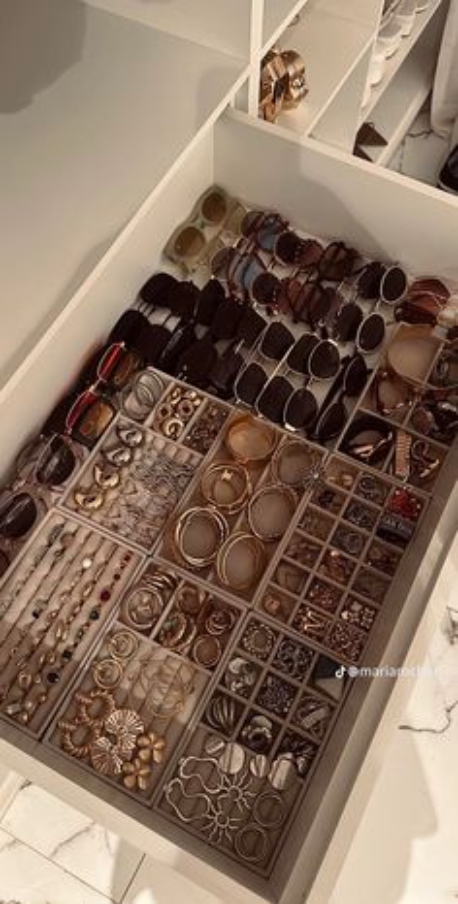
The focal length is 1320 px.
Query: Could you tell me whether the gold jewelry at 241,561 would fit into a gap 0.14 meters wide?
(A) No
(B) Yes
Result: B
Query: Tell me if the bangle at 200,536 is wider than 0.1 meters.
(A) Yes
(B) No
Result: B
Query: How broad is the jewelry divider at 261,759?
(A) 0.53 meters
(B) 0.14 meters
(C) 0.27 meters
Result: B
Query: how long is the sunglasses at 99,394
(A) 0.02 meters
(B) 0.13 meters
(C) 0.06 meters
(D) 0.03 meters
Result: B
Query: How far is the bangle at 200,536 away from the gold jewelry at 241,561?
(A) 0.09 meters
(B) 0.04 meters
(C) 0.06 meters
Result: C
